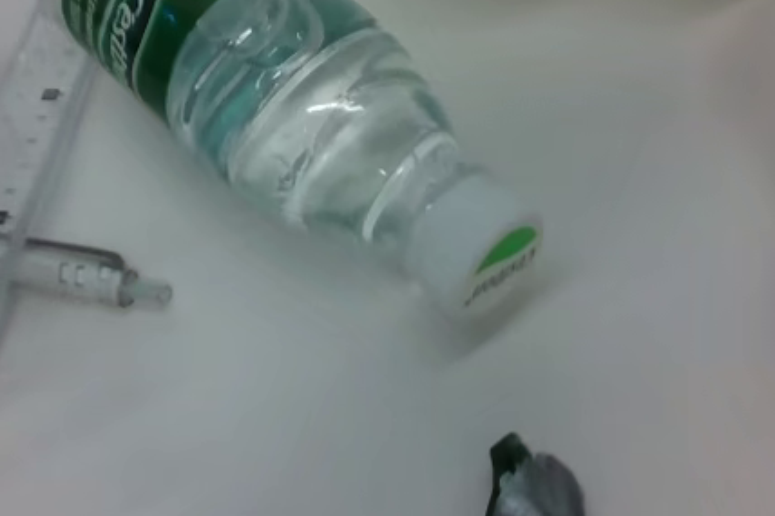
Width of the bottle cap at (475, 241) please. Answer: Around 1.2 inches across.
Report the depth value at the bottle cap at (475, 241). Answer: About 9.9 inches.
